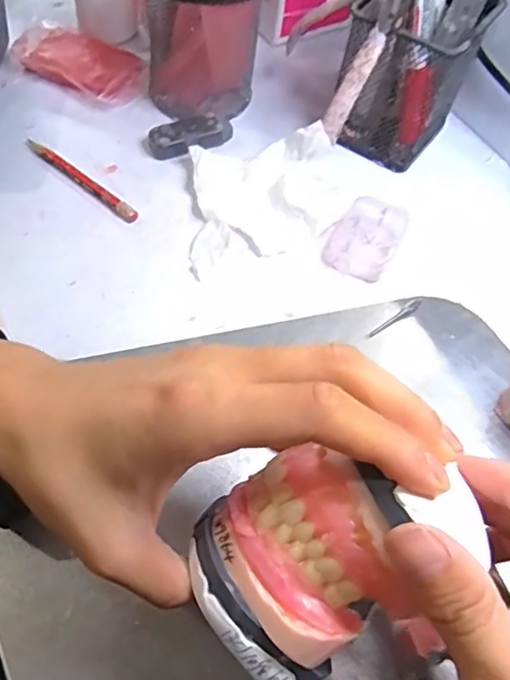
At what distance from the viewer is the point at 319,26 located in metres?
0.550

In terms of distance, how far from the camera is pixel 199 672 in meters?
0.259

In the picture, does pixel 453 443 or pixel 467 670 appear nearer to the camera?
pixel 467 670

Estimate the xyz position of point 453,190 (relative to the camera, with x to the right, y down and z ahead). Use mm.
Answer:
(141, -108, 461)

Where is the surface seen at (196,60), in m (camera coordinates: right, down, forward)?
(-0.047, -0.209, 0.456)

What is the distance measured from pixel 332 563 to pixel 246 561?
29 mm

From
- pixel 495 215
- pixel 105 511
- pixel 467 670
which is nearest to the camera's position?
pixel 467 670

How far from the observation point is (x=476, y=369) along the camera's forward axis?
14.62 inches

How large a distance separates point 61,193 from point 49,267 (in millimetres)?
68

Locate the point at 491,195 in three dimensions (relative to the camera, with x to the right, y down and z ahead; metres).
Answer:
(0.169, -0.104, 0.466)

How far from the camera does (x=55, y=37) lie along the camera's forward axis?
482 mm

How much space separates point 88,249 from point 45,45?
0.208 m

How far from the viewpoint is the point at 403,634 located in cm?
27.8

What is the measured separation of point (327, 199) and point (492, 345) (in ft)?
0.453

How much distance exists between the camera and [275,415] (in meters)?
0.177

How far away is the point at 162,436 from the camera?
183 mm

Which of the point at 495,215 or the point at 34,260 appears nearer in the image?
the point at 34,260

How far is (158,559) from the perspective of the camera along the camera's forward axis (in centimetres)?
20.2

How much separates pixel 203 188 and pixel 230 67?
0.098m

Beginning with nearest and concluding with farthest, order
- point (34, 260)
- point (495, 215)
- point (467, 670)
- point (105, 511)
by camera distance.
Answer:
point (467, 670) → point (105, 511) → point (34, 260) → point (495, 215)

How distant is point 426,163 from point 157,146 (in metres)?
0.201

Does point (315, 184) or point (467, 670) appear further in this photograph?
point (315, 184)

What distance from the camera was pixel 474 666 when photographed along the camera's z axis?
16.4 centimetres
